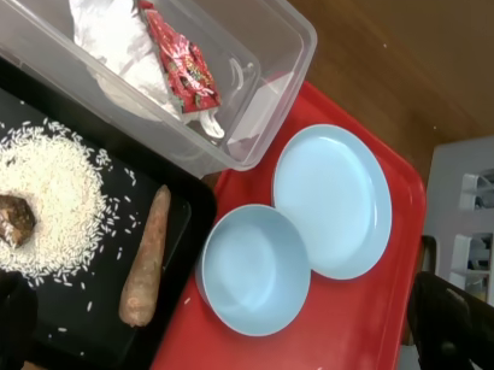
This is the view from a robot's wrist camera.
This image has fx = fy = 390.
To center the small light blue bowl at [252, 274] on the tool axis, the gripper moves 3.2cm right and 22.1cm down.
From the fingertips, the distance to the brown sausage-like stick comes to 25.6cm.
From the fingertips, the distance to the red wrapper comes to 32.3cm.
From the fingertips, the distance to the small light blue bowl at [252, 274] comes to 32.8cm.
